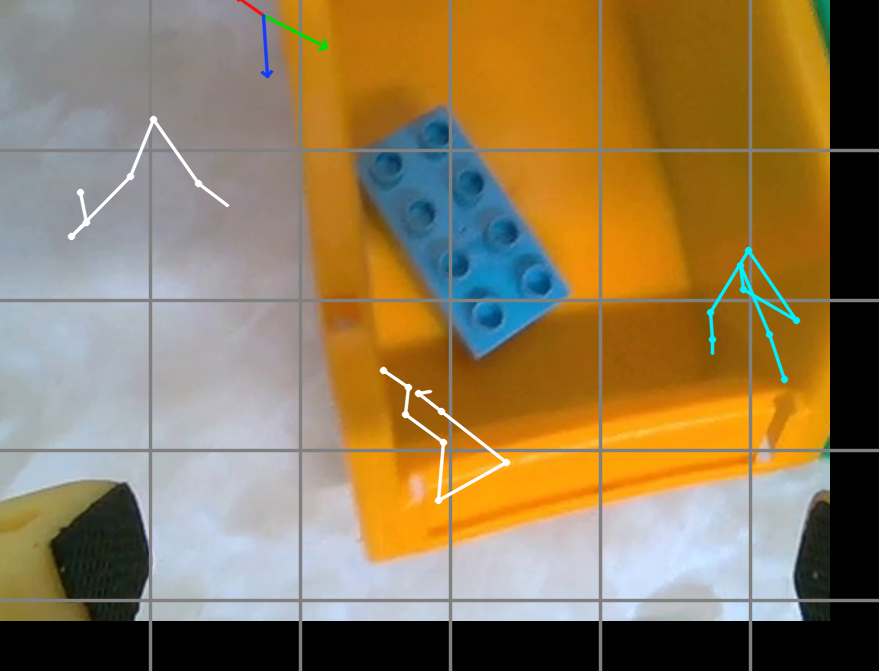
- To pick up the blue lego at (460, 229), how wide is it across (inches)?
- approximately 1.3 inches
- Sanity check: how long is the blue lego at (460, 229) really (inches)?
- approximately 2.5 inches
